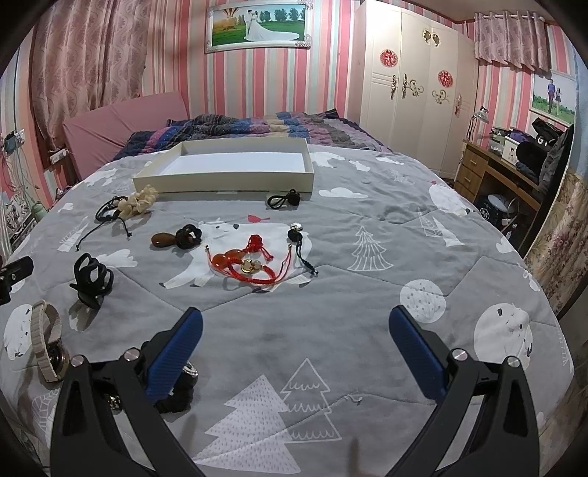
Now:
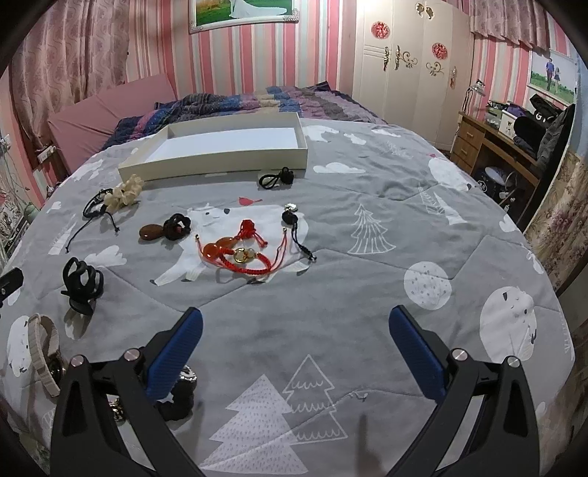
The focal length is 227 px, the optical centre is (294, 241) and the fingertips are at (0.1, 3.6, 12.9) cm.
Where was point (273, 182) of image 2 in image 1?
[281, 202]
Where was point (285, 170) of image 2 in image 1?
[292, 192]
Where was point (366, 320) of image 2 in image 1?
[363, 329]
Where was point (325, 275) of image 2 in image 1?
[326, 287]
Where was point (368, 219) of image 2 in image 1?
[368, 240]
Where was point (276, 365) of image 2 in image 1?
[276, 366]
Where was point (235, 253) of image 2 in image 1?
[243, 263]
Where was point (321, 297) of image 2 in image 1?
[321, 306]
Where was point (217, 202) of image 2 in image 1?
[227, 217]
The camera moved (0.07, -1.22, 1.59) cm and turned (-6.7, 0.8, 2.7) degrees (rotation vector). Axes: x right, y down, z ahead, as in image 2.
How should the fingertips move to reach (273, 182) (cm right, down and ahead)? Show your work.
In image 1: (281, 202)
Lens distortion: small
Without the rotation = (281, 202) rotated by (6.7, -0.8, -2.7) degrees = (275, 175)
Shift in y = 175 − 182 = -7 px, too small to triangulate
Estimated depth ≈ 30.1 cm
Right of the camera ≈ -2.8 cm
Down from the camera ≈ -8.1 cm
From the fingertips = (right, down, depth) − fingertips = (-2.8, -8.1, 30.1) − (0.1, 3.6, 12.9) = (-2.9, -11.7, 17.2) cm
Between the fingers? no
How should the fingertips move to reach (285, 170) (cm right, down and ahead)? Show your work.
In image 1: (292, 192)
Lens distortion: small
Without the rotation = (292, 192) rotated by (6.7, -0.8, -2.7) degrees = (286, 164)
Shift in y = 164 − 170 = -6 px, too small to triangulate
Estimated depth ≈ 29.2 cm
Right of the camera ≈ -1.2 cm
Down from the camera ≈ -9.5 cm
From the fingertips = (right, down, depth) − fingertips = (-1.2, -9.5, 29.2) − (0.1, 3.6, 12.9) = (-1.3, -13.1, 16.3) cm
Between the fingers? no
